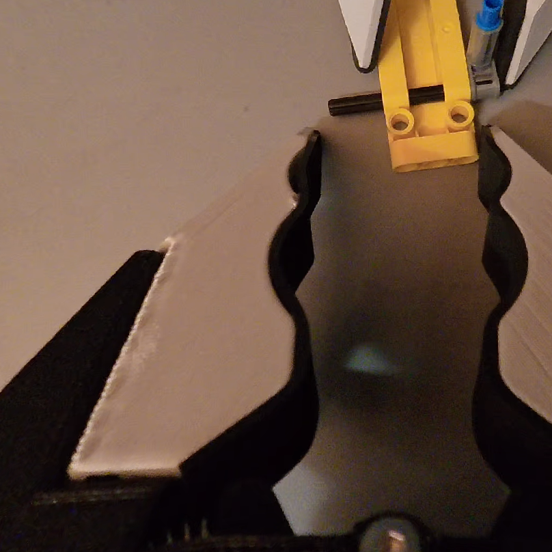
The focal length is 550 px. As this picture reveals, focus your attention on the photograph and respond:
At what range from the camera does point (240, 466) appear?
0.072 m

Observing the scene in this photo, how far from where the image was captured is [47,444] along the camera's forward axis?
0.076 m

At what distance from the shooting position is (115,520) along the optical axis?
0.067 m

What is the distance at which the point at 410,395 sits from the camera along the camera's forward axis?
140 millimetres

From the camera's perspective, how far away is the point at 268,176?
0.117m
